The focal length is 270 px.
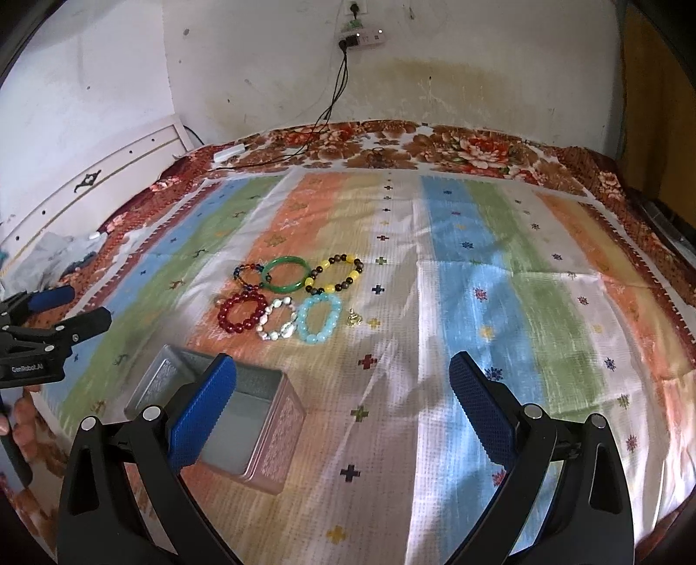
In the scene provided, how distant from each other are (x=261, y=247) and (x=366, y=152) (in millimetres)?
547

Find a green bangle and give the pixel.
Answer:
(284, 274)

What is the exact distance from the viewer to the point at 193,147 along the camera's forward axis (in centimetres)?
108.8

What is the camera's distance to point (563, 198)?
0.573 m

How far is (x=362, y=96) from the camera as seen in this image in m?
0.846

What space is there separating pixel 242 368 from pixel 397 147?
84.9 cm

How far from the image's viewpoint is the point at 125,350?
0.919ft

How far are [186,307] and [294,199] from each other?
35.5 centimetres

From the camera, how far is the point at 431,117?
84.1cm

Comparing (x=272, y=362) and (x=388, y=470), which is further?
(x=272, y=362)

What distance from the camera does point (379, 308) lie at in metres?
0.326

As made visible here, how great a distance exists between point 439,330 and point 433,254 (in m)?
0.145

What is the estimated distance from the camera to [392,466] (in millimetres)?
174

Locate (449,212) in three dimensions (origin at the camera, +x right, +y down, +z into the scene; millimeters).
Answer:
(205, -145, 496)

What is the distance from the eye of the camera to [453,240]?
421 mm

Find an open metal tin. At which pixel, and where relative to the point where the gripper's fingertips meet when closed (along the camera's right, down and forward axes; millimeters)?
[235, 412], offset (-112, 91, 98)

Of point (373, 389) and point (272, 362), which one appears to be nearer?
point (373, 389)

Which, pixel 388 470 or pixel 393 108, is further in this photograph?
pixel 393 108

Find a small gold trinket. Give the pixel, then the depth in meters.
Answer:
(353, 319), 0.316 meters

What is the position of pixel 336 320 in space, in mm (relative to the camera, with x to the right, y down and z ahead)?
(-13, 43, 318)
